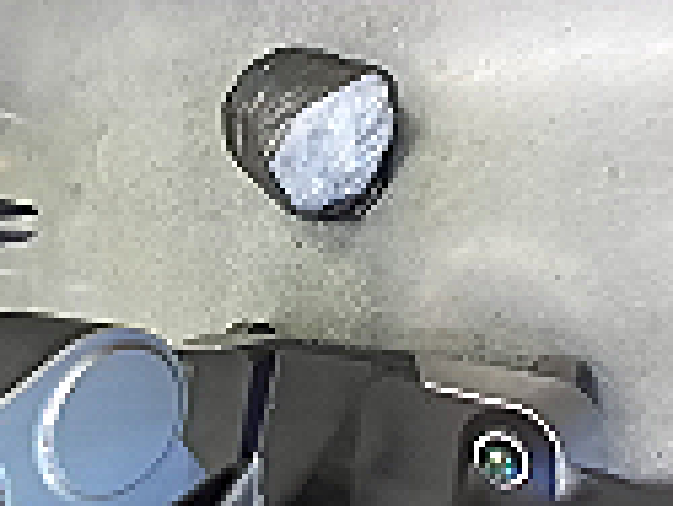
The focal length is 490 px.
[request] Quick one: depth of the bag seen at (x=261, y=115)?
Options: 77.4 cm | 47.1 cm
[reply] 77.4 cm
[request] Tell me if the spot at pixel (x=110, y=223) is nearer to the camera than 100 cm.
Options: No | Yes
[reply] No
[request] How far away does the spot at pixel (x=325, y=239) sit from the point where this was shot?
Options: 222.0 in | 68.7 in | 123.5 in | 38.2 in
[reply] 38.2 in
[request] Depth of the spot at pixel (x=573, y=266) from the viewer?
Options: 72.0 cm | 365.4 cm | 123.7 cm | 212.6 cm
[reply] 72.0 cm
